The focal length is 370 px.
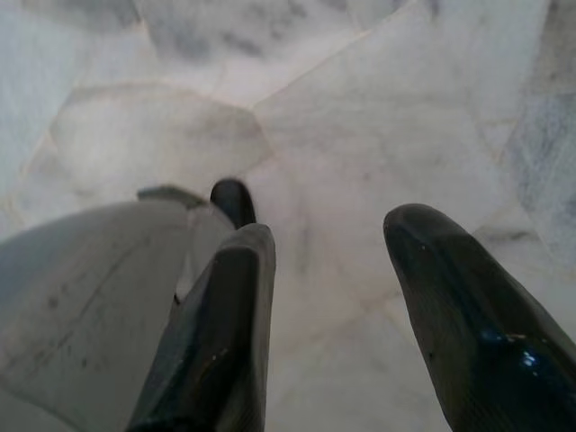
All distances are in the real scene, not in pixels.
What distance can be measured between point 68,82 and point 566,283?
36.51 inches

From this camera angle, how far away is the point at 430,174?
2.019ft

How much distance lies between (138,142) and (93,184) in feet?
0.349

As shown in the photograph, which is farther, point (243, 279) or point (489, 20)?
point (489, 20)

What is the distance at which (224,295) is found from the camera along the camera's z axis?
0.205 feet

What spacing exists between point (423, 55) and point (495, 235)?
0.335 meters

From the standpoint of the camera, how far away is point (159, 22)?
56.6 cm

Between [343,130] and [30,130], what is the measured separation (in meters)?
0.516

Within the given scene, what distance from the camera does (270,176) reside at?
611 millimetres

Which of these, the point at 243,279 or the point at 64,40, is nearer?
the point at 243,279

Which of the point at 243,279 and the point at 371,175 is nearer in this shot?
the point at 243,279

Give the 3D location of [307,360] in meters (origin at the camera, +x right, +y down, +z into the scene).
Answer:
(0.038, 0.271, 0.666)

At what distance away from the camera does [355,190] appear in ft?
2.024

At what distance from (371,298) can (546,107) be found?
17.27 inches

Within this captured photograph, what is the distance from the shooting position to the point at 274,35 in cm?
57.2

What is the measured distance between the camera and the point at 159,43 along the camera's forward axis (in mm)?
571

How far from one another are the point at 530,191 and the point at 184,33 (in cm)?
63.8

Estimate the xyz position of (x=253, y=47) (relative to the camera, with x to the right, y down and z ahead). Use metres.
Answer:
(-0.054, -0.266, 0.575)

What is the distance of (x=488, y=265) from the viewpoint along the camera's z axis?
2.60 inches

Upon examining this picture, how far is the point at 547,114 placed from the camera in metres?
0.603

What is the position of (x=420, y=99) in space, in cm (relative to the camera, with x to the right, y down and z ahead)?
(22.2, -18.9, 59.4)
